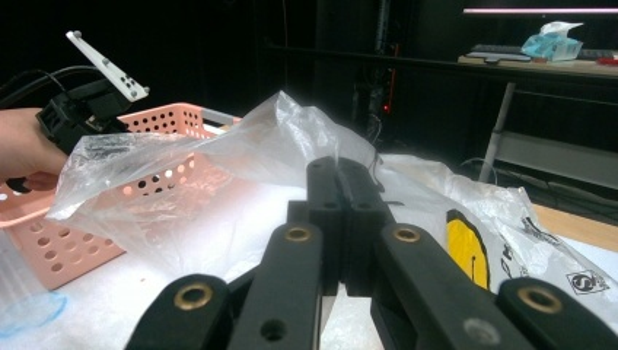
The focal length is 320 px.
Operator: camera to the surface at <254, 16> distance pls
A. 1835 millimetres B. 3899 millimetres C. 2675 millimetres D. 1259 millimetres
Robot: D
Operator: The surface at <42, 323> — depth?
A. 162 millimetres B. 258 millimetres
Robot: B
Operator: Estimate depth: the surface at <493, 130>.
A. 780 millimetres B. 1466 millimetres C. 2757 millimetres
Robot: B
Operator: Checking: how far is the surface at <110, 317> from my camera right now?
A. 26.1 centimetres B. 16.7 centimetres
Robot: A
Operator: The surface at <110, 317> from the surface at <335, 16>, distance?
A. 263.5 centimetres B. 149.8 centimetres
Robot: B
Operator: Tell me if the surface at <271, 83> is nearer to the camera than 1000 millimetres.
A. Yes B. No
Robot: B
